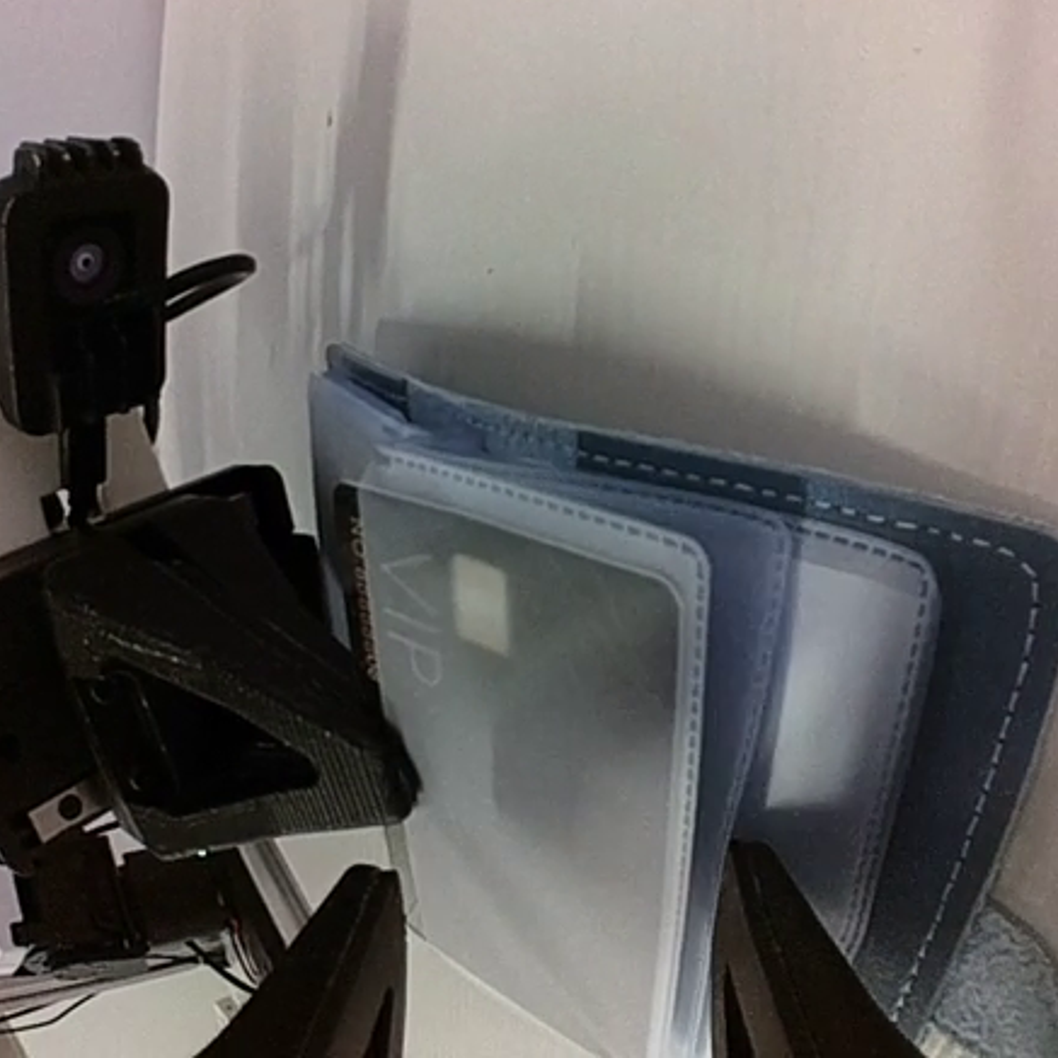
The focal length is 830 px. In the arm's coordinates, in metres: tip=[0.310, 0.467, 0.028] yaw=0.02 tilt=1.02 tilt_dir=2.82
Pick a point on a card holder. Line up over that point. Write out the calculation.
Card holder: at (972, 623)
Going straight down, the gripper lands at: (621, 866)
Offset right in the picture ≈ 0.035 m
Offset up in the picture ≈ 0.039 m
Picture right, in the arm's axes = (cos(yaw), sin(yaw)) = (cos(0.02), sin(0.02)) = (1.000, 0.020)
Picture up, in the arm's axes = (-sin(yaw), cos(yaw)) = (-0.020, 1.000)
Move = offset right · picture right + offset up · picture up = 0.035 · (1.000, 0.020) + 0.039 · (-0.020, 1.000) = (0.034, 0.040) m
Goal = tip + move = (0.310, 0.467) + (0.034, 0.040) = (0.344, 0.507) m
Distance to move = √(0.034² + 0.040²) = 0.052 m
Already lined up (within 0.02 m)? 0.052 ≥ 0.02, so no
